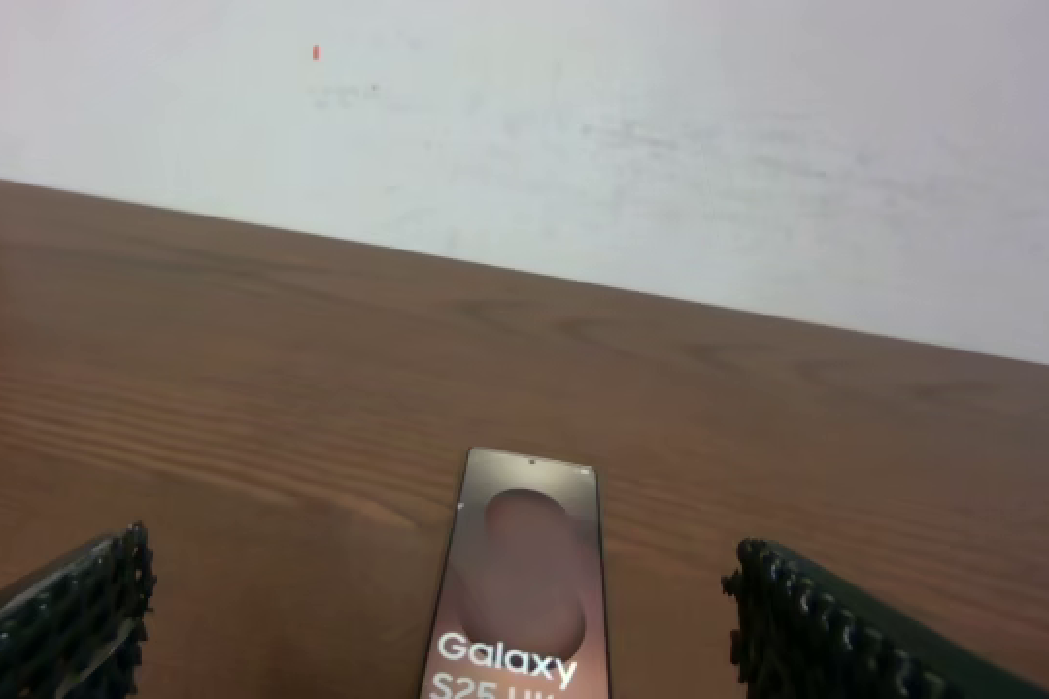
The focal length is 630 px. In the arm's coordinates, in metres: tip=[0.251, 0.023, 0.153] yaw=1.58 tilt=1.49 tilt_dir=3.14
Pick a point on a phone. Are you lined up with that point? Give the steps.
Phone: pixel (519, 628)
Spot straight below the gripper: below the image
Gap right in the image ≈ 0.053 m
Gap up in the image ≈ 0.110 m
Image right, in the arm's axes = (cos(yaw), sin(yaw)) = (cos(1.58), sin(1.58)) = (-0.009, 1.000)
Image up, in the arm's axes = (-sin(yaw), cos(yaw)) = (-1.000, -0.009)
Move = gap right * image right + gap up * image up = 0.053 * (-0.009, 1.000) + 0.110 * (-1.000, -0.009) = (-0.110, 0.052) m
Target = tip + move = (0.251, 0.023) + (-0.110, 0.052) = (0.141, 0.075) m
Length of the move = sqrt((-0.110)^2 + 0.052^2) = 0.122 m
Lined up (within 0.02 m)? 0.122 >= 0.02, so no
